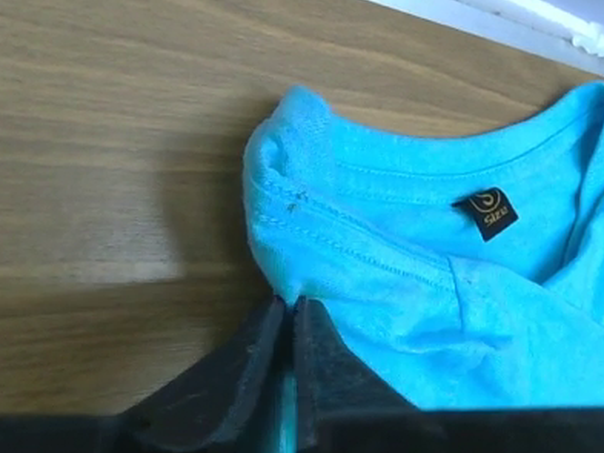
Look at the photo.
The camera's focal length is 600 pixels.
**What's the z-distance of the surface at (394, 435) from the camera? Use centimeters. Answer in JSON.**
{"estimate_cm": 3.3}

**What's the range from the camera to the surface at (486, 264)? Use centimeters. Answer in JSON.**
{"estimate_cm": 19.9}

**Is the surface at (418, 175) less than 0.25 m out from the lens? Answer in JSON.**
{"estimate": true}

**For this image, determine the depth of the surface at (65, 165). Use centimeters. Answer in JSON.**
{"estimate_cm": 14.0}

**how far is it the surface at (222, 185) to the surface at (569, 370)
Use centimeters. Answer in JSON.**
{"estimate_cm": 15.8}

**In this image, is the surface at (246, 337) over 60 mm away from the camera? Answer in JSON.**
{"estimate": true}

